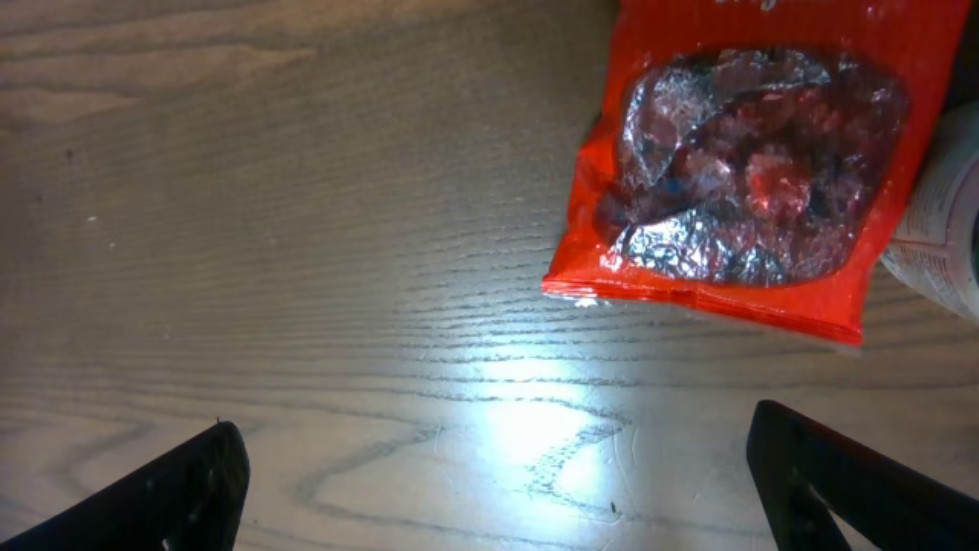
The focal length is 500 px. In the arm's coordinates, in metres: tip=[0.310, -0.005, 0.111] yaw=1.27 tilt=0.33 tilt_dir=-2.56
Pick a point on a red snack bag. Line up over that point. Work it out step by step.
Red snack bag: at (753, 152)
Where the gripper would land: (560, 295)
Gap right in the picture ≈ 0.060 m
Gap up in the picture ≈ 0.059 m
Picture right, in the arm's axes = (cos(yaw), sin(yaw)) = (cos(1.27), sin(1.27)) = (0.296, 0.955)
Picture up, in the arm's axes = (-sin(yaw), cos(yaw)) = (-0.955, 0.296)
Move = gap right × picture right + gap up × picture up = 0.060 × (0.296, 0.955) + 0.059 × (-0.955, 0.296) = (-0.039, 0.075) m
New position = tip + move = (0.310, -0.005) + (-0.039, 0.075) = (0.271, 0.070) m
Length of the move = √((-0.039)² + 0.075²) = 0.085 m
Lined up to begin with (within 0.02 m)? 0.085 ≥ 0.02, so no
